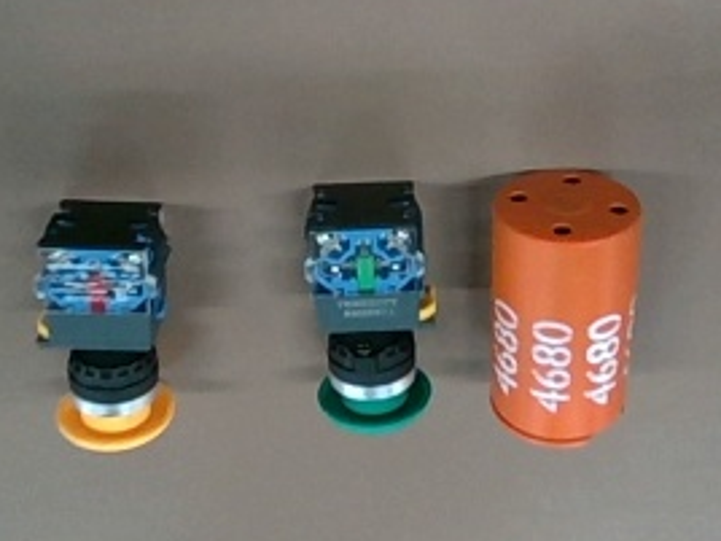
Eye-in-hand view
**Question:** So how long's the cylinder seen at (568, 227), in mm? Tell me briefly.
**Answer:** Physically, the cylinder seen at (568, 227) is about 88 mm in length.

**Question:** Estimate how far from the lens the cylinder seen at (568, 227) is. (Unit: mm) Tell me briefly.
**Answer:** The range from the camera to the cylinder seen at (568, 227) is 305 mm.

**Question:** How wide does the hand have to open to take the cylinder seen at (568, 227), in mm? Tell me briefly.
**Answer:** The breadth of the cylinder seen at (568, 227) is about 43 mm.

